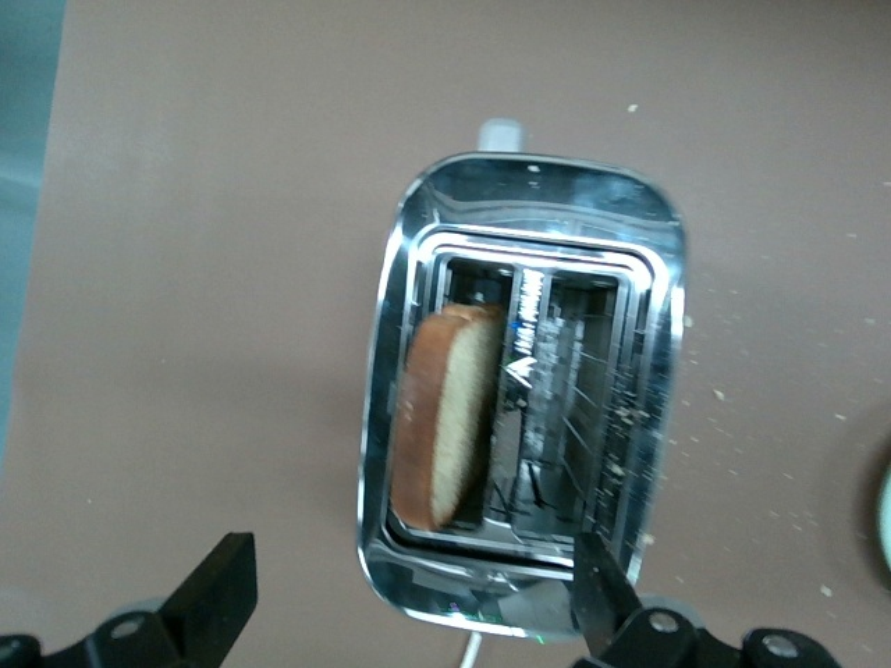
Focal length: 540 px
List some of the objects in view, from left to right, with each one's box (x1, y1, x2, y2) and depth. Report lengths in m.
- silver toaster: [358, 150, 685, 642]; 0.262 m
- bread slice: [391, 305, 504, 530]; 0.231 m

